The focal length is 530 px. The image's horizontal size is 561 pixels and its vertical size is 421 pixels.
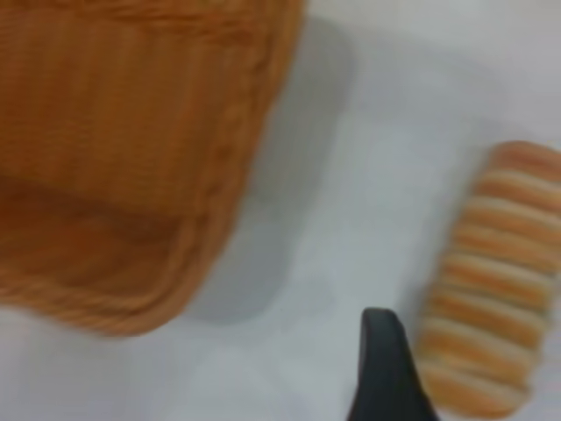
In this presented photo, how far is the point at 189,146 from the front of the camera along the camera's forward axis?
0.335 metres

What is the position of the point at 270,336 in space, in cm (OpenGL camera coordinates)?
(-0.3, -7.0, -30.9)

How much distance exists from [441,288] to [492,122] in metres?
0.113

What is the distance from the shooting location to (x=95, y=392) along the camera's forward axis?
31.9 centimetres

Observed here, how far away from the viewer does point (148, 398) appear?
31.3cm

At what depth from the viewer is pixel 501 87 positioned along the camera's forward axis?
1.039 feet

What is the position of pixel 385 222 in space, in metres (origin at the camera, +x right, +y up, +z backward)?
(0.064, -0.004, -0.311)

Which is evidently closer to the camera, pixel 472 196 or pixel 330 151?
pixel 472 196

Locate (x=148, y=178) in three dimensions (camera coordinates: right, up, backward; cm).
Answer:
(-8.0, 2.3, -33.6)

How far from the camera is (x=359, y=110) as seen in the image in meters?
0.329

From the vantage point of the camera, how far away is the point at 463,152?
0.312 metres

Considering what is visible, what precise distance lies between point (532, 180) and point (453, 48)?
0.362ft

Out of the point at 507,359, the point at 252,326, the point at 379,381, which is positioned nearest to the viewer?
the point at 379,381

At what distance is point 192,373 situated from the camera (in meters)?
0.312

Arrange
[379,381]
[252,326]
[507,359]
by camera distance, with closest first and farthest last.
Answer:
1. [379,381]
2. [507,359]
3. [252,326]

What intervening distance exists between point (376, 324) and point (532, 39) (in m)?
0.275

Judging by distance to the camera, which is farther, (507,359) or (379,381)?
(507,359)

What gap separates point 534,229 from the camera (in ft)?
0.838

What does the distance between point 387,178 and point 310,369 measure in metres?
0.119

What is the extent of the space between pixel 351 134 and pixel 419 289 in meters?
0.101

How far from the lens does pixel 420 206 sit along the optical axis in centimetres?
31.0

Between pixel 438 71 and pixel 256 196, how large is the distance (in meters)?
0.134

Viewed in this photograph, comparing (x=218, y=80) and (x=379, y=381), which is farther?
(x=218, y=80)
